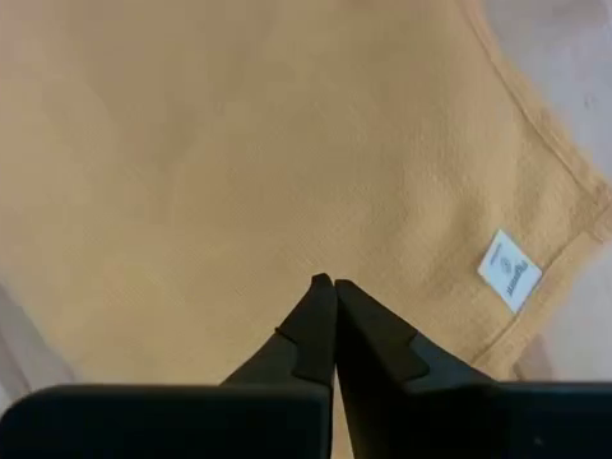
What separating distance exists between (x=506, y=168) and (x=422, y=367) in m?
0.160

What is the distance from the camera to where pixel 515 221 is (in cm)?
19.6

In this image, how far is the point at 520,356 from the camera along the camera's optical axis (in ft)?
0.662

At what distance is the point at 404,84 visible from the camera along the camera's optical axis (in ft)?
0.611

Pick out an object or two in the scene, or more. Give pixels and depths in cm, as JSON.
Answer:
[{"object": "white label", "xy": [509, 270], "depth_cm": 19.7}]

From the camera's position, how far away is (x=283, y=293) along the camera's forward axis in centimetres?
19.0

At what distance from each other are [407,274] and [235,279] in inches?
3.14

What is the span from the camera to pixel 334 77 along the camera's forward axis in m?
0.184

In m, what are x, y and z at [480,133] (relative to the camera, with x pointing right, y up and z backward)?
(0.080, 0.044, -0.191)

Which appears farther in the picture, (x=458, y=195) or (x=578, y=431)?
(x=458, y=195)

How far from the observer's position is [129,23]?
17.6 cm

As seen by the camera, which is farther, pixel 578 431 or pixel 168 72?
pixel 168 72

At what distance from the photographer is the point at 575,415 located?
0.035 metres

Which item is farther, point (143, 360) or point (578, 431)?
point (143, 360)

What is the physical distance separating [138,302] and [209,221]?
0.049 m

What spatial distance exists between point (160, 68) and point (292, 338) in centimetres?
15.1

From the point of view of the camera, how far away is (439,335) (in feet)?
0.649

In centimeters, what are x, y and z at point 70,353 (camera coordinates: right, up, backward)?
(-10.7, -5.6, -18.6)
